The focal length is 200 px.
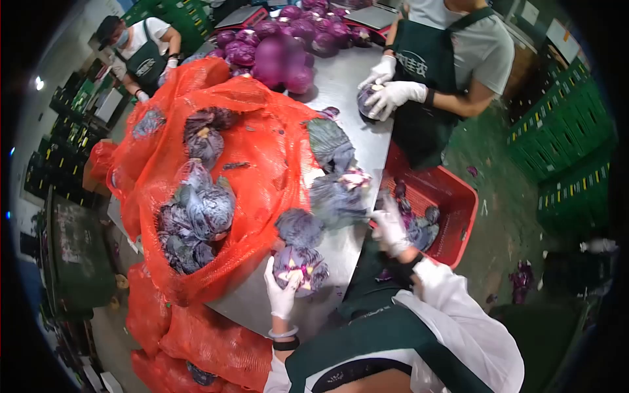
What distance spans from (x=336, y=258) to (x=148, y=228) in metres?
0.57

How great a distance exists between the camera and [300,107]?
25.27 inches

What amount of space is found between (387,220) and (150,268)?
0.70 m

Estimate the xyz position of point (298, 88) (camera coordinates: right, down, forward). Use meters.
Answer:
(-0.068, -0.381, 0.655)

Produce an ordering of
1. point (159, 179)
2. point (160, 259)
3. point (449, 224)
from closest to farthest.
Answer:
point (160, 259) → point (159, 179) → point (449, 224)

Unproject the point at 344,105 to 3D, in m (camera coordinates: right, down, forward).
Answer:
(0.098, -0.319, 0.671)

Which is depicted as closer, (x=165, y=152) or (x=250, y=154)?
(x=165, y=152)

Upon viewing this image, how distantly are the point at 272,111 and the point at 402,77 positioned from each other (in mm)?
502

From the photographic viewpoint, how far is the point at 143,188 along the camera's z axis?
18.39 inches

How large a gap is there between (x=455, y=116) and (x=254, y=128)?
739 millimetres

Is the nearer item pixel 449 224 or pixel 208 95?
pixel 208 95

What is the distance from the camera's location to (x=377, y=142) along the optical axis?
63.2 cm

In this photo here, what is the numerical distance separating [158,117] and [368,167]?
68.0cm

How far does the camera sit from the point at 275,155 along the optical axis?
2.082 ft

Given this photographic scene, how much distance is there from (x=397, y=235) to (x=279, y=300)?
0.998ft

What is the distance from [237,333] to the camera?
64.9cm

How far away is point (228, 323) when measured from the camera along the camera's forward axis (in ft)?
2.21

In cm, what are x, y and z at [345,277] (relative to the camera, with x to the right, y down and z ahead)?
(7.8, 23.1, 52.1)

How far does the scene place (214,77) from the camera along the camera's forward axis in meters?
0.56

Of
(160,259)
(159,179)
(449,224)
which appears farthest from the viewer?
(449,224)

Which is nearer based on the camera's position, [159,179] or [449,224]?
[159,179]

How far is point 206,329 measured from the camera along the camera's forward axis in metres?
0.64

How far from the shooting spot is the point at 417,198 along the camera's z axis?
1.07 meters
